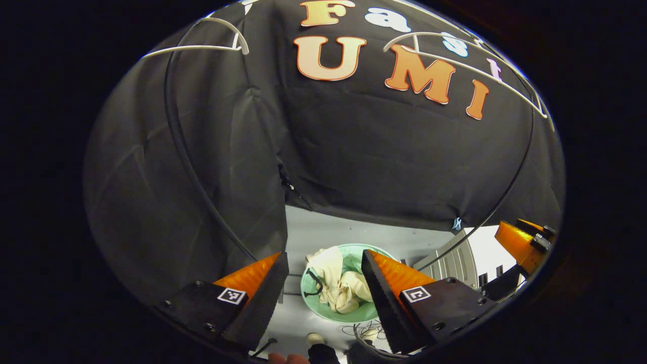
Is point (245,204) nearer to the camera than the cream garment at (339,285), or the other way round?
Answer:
The cream garment at (339,285).
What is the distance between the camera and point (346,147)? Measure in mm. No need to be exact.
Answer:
875 millimetres.
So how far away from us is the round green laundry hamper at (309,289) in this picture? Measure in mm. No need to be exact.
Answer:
478 millimetres.
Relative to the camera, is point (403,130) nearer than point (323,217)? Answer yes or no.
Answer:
Yes.
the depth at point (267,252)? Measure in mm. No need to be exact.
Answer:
916 millimetres.
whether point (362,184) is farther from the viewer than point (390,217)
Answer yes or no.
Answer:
No.
